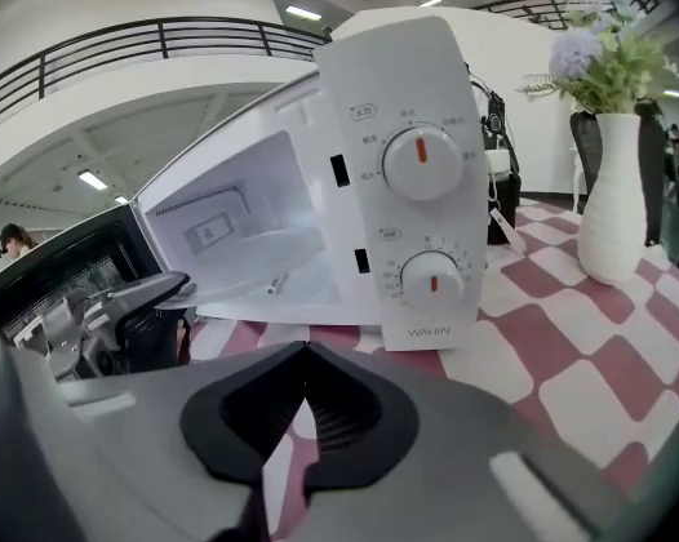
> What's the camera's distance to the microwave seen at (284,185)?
16.5 in.
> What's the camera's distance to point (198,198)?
12.7 in.
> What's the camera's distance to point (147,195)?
7.4 in.
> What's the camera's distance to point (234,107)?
86.1 in.
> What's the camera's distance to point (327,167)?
5.5 in.
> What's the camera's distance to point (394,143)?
3.4 in.
